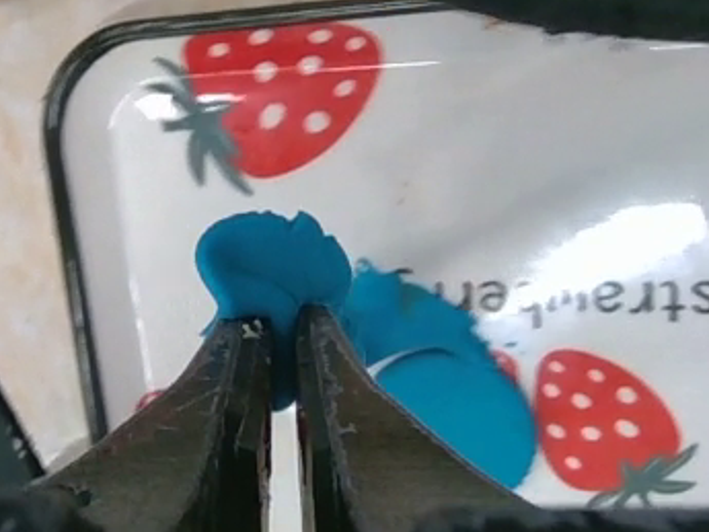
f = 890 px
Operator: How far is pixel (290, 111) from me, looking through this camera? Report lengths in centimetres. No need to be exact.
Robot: Estimated at 31 centimetres.
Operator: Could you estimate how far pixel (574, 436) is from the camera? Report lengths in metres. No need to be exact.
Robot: The depth is 0.32 metres.
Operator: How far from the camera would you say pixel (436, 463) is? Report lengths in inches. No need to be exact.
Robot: Close to 3 inches.
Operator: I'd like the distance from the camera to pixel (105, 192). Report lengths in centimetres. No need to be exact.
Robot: It's 34 centimetres away.
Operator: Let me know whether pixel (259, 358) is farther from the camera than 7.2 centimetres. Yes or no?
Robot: yes
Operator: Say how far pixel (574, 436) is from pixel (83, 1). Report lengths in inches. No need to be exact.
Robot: About 9 inches, straight-line.
